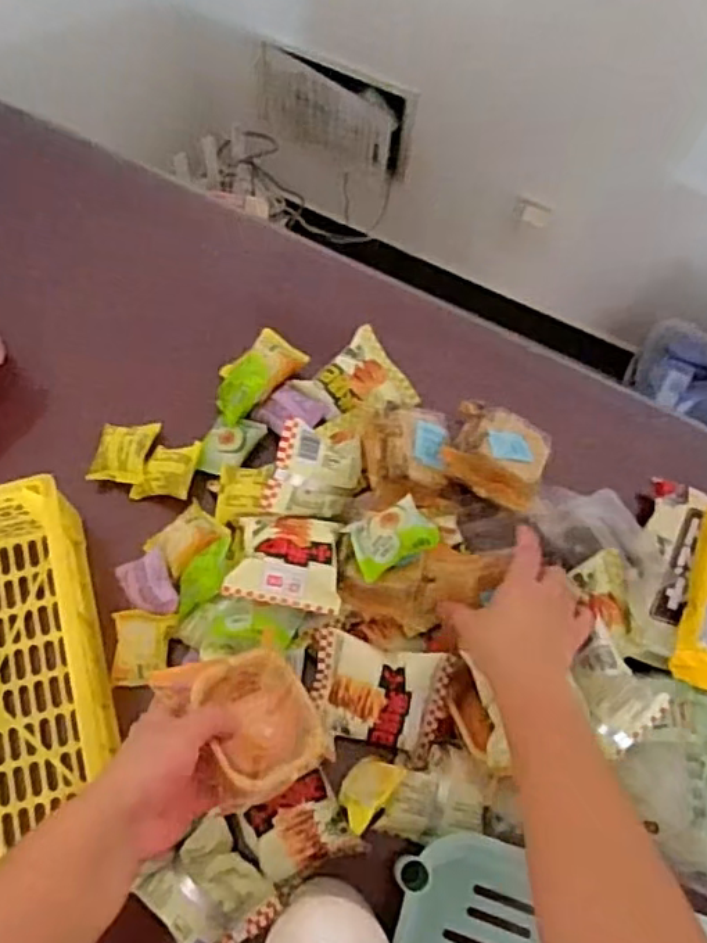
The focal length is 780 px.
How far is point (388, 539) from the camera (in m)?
0.643
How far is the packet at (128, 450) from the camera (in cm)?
76.8
